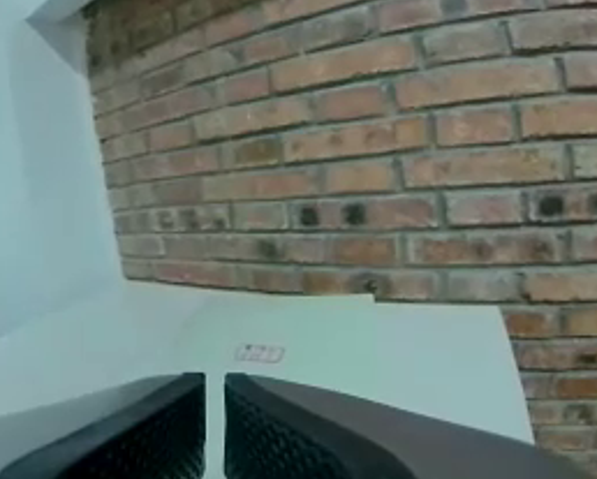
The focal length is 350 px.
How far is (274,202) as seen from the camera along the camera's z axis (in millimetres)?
602

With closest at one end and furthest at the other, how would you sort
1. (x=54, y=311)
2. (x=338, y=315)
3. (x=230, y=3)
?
(x=338, y=315)
(x=230, y=3)
(x=54, y=311)

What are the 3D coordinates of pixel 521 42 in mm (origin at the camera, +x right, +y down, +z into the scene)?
(317, -254, 410)

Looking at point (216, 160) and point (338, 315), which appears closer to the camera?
point (338, 315)

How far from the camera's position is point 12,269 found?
0.562 metres

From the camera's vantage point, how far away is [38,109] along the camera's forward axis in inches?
22.97

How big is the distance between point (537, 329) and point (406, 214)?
273mm

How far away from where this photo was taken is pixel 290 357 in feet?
1.189

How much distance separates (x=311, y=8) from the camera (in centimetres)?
48.7

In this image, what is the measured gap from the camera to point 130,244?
0.757 m

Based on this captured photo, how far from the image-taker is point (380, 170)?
1.732 ft

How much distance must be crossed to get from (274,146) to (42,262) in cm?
54.3

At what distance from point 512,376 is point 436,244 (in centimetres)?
21.6

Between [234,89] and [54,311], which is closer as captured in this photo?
[234,89]

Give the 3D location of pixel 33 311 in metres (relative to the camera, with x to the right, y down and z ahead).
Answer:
(-0.544, 0.168, 0.602)

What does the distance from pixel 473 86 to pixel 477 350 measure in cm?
34.7

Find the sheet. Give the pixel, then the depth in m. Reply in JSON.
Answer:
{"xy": [288, 332], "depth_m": 0.405}

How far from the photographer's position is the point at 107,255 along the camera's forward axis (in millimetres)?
766
